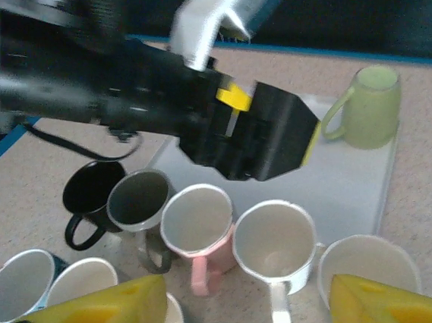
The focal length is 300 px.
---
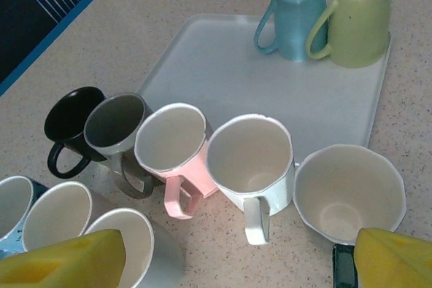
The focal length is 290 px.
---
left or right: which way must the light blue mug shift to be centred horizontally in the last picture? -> Left
